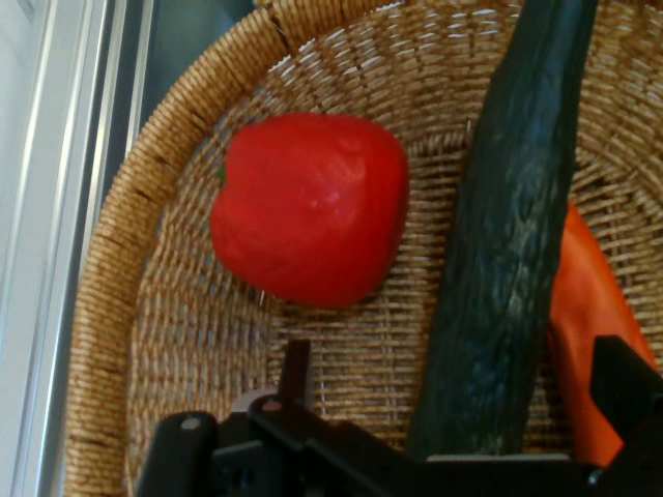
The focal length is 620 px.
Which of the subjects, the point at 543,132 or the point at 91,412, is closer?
the point at 543,132

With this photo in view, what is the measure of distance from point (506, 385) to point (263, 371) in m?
0.113

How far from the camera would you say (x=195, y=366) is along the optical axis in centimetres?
25.8

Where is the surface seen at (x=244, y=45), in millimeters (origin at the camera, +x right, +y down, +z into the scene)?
(-32, -76, 234)

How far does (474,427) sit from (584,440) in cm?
3.9

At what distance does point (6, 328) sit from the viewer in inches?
13.27

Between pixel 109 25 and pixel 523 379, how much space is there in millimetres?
320

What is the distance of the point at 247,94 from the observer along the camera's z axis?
0.249 m

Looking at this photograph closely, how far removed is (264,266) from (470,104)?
116mm

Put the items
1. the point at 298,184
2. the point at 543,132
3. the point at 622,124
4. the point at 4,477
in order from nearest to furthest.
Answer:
the point at 543,132 → the point at 298,184 → the point at 622,124 → the point at 4,477

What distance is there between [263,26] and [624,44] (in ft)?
0.423

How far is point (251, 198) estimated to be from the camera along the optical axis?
0.701ft

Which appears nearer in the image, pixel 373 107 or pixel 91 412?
pixel 91 412

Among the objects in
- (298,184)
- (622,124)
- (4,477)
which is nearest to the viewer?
(298,184)

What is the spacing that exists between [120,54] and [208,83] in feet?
0.545

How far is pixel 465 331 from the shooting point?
0.640 feet

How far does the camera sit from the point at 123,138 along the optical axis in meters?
0.356

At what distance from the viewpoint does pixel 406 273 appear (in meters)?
0.264

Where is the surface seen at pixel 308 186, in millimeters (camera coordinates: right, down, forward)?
(-8, -20, 208)

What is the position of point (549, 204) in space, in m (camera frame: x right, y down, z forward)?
(0.065, -0.013, 0.189)

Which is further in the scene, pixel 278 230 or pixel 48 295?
pixel 48 295

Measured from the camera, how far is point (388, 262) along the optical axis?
235 millimetres

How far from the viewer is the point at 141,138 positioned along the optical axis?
0.775 feet
